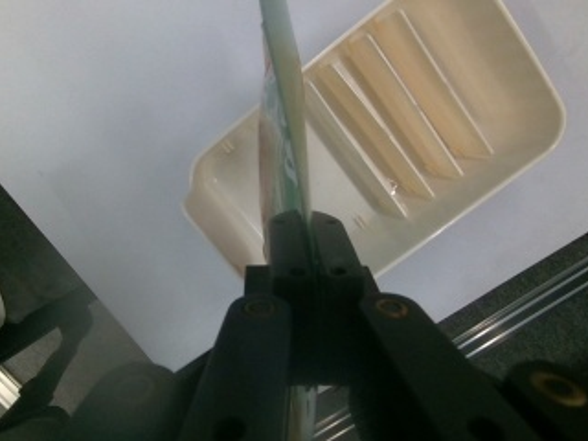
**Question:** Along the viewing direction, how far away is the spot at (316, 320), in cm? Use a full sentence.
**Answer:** Looking through the camera, the spot at (316, 320) is about 8.4 cm away.

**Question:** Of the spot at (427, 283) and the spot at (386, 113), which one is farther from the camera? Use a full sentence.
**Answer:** Seen from the camera, of the spot at (386, 113) and the spot at (427, 283) the further one is the spot at (427, 283).

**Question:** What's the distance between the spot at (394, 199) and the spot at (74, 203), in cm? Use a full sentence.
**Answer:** The distance separating the spot at (394, 199) and the spot at (74, 203) is roughly 28.0 cm.

